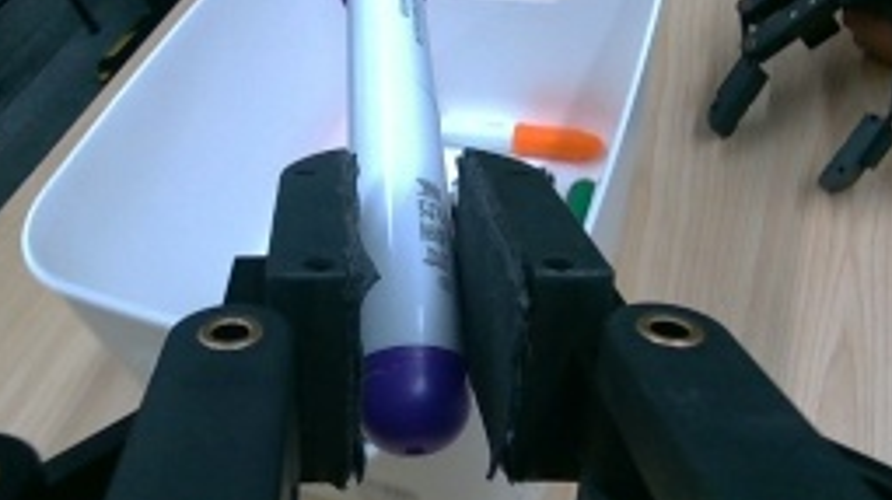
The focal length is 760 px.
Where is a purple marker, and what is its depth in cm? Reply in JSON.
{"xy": [414, 389], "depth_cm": 9.7}
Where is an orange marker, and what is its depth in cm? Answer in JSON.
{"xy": [470, 131], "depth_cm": 43.1}
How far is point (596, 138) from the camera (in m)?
0.400
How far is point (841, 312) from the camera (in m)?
0.336
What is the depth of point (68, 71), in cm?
184.0
